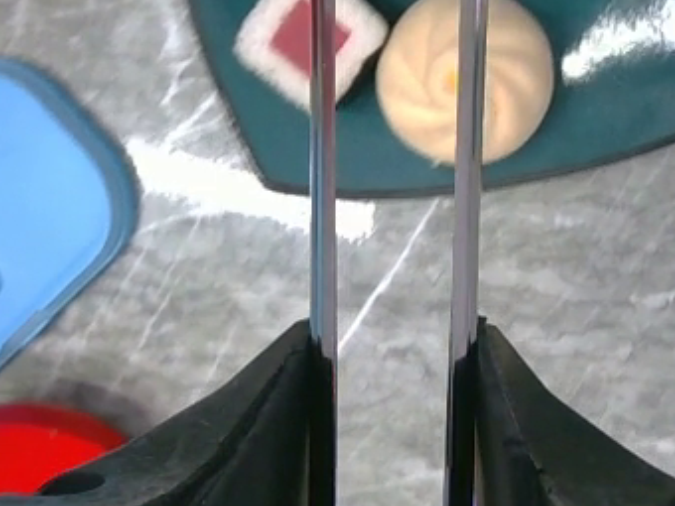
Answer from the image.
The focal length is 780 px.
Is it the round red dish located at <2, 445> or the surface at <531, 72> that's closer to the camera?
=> The surface at <531, 72>.
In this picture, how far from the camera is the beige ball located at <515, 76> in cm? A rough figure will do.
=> 24 centimetres.
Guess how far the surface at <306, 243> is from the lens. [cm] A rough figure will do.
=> 33 centimetres.
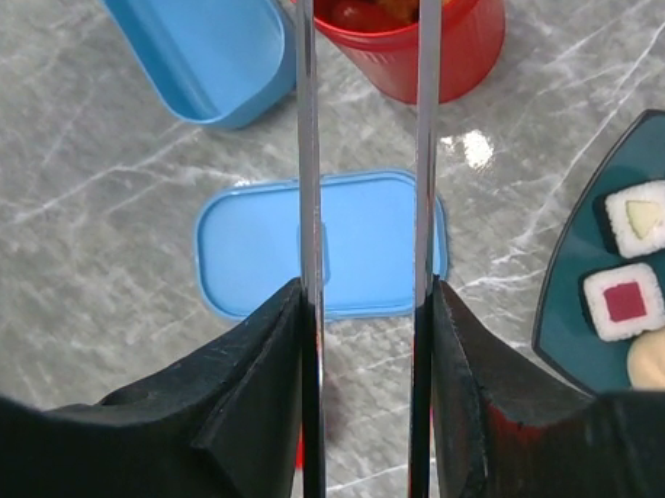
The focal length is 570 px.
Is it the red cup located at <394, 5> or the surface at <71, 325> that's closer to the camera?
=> The red cup located at <394, 5>.
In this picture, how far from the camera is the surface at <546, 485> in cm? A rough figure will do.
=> 5 centimetres.
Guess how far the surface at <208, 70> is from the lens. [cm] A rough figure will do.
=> 43 centimetres.
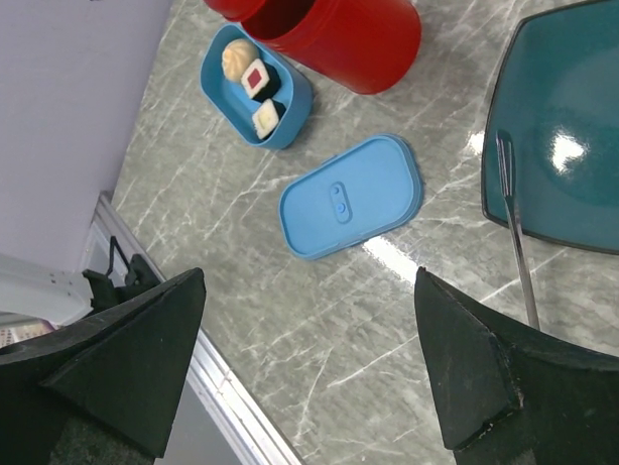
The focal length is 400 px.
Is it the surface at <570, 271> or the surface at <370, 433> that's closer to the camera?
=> The surface at <570, 271>.
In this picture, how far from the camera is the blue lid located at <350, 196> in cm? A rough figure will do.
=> 44 centimetres.
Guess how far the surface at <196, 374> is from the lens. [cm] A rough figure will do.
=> 63 centimetres.
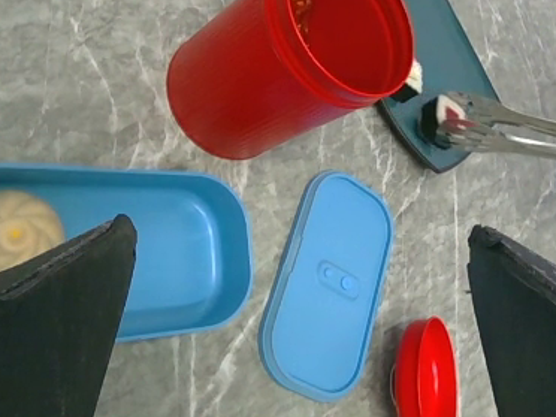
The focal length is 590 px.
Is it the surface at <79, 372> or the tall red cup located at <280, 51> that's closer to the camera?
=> The surface at <79, 372>.
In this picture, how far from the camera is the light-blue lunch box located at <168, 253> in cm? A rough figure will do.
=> 41 centimetres.
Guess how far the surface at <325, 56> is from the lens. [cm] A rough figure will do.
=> 44 centimetres.
